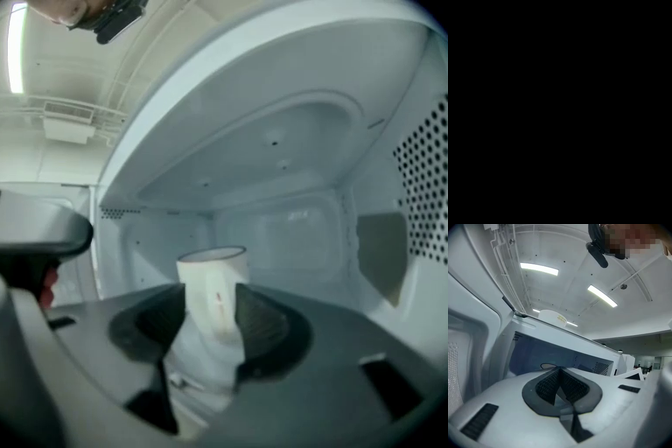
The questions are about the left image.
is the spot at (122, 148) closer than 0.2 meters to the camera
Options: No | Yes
Yes

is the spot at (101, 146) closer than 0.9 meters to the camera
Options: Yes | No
No

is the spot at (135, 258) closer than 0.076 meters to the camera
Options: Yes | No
No

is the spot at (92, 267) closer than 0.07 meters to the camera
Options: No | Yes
No

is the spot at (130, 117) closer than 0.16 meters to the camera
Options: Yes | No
Yes

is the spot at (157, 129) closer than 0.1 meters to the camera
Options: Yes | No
Yes

